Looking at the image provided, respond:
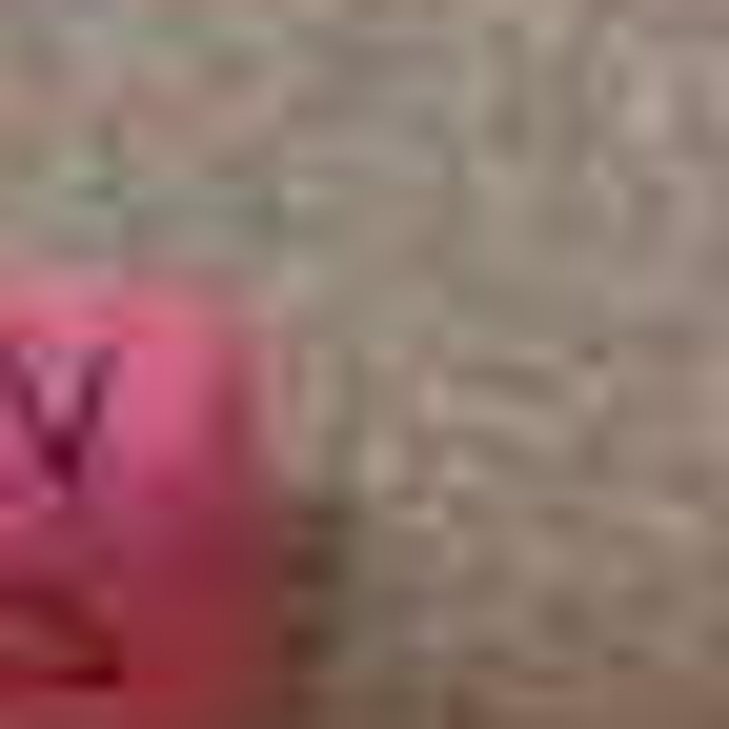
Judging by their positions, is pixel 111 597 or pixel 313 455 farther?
pixel 313 455

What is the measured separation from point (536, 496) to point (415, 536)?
0.049 feet

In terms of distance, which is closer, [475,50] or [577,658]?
[577,658]

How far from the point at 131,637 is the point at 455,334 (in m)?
0.07

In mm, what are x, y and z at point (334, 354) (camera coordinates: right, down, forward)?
(-4, -1, 270)

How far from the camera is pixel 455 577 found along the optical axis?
24.3 cm

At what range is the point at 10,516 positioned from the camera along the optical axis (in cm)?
21.4

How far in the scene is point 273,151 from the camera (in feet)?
0.98

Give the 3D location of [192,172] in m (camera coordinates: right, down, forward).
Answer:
(-0.024, -0.027, 0.298)

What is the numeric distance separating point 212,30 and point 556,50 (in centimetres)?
5.3

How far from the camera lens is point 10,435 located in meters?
0.22

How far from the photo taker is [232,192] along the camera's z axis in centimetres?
29.4

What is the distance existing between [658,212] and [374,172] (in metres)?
0.04

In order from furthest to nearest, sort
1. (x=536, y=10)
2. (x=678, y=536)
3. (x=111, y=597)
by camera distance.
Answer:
1. (x=536, y=10)
2. (x=678, y=536)
3. (x=111, y=597)

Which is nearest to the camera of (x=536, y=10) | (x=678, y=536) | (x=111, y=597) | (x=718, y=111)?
(x=111, y=597)

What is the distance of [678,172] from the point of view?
0.28 metres

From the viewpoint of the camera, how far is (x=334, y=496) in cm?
25.4

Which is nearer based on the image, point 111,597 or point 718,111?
point 111,597

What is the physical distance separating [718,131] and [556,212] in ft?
0.09

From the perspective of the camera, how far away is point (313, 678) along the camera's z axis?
9.30 inches

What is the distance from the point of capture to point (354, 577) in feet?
0.80

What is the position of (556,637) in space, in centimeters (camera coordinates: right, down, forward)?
(2.1, 3.0, 23.6)
